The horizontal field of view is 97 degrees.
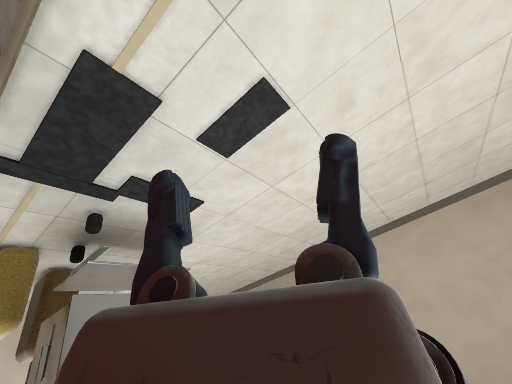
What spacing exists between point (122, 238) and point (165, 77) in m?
1.729

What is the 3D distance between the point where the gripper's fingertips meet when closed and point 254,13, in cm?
110.5

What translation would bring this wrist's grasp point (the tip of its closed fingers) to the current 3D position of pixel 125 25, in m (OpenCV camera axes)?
(-0.503, -0.634, 0.757)

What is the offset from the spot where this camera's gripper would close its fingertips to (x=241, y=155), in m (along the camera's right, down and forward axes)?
(-0.101, -0.251, 1.514)

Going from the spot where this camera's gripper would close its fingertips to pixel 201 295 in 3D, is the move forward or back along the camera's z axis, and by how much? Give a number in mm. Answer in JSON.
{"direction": "back", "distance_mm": 46}

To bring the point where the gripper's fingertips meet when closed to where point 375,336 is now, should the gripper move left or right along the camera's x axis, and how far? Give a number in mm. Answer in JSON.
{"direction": "right", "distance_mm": 23}

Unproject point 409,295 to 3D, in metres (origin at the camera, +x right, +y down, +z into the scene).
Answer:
(2.608, 1.758, 3.846)

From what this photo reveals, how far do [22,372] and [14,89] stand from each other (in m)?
3.400

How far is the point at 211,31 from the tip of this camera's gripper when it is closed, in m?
1.092

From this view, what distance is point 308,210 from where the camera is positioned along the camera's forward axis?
268.9cm

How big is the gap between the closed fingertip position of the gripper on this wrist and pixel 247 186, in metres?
1.856

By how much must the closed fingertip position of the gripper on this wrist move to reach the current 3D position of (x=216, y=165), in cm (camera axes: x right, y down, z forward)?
(-28.6, -18.2, 153.8)

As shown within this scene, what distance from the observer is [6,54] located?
78.8cm

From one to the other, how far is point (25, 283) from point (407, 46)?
10.200 feet

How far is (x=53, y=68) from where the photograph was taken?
93.8cm

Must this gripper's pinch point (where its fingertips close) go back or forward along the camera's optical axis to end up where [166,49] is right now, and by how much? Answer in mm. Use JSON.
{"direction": "forward", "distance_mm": 857}

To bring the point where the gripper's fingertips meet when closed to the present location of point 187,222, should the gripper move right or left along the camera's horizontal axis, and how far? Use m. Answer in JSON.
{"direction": "left", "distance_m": 0.029}

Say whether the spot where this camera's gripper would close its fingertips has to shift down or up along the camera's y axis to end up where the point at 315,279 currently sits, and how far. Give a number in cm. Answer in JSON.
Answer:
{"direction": "down", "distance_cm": 3.6}

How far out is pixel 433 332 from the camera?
11.585 feet

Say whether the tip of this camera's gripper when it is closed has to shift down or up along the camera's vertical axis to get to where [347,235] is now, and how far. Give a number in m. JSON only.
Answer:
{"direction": "down", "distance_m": 0.026}
